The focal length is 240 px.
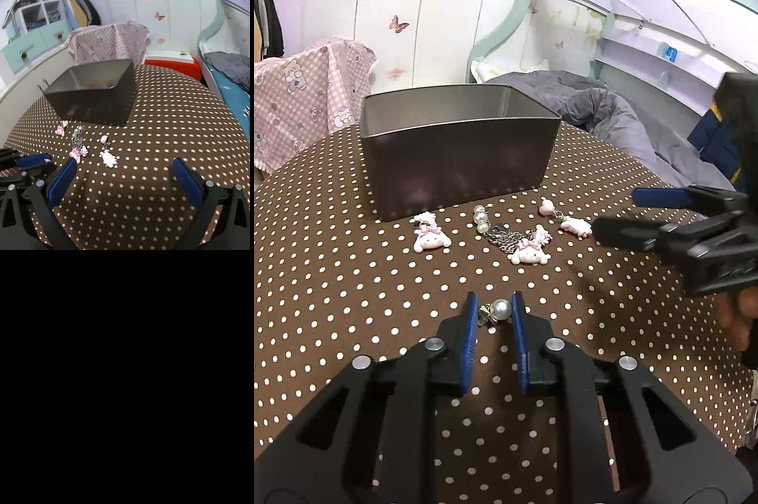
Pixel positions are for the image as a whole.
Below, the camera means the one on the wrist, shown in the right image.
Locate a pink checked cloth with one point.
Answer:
(295, 104)

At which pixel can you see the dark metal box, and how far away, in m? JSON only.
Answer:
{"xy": [454, 154], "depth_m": 0.140}

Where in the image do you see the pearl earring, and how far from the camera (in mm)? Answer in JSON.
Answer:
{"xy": [500, 310], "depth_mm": 127}

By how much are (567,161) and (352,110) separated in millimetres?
824

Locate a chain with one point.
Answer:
(493,229)

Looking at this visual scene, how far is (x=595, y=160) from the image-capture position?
27.0 centimetres

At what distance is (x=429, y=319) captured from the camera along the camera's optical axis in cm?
12.0

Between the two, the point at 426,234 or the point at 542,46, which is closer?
the point at 426,234

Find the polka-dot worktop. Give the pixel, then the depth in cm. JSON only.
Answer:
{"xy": [318, 279], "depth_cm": 11.6}

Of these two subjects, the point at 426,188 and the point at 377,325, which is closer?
the point at 377,325

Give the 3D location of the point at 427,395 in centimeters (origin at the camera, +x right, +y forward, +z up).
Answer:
(-2.0, 5.4, -3.9)

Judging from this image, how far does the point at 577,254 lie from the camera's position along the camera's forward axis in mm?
168

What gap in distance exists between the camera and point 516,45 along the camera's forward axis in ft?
4.026

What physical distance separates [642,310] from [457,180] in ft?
0.523

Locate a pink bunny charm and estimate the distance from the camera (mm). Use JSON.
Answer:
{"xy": [431, 238], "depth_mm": 144}

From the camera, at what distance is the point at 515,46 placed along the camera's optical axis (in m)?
1.231

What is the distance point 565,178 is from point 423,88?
161 millimetres

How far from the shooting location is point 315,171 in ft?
0.568

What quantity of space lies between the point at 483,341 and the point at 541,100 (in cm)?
126.4

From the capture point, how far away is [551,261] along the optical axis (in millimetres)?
160

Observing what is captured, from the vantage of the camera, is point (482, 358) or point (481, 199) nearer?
point (482, 358)

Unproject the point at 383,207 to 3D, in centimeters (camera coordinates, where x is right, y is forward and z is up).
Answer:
(-8.3, 14.5, 2.9)

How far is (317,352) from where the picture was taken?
0.090m
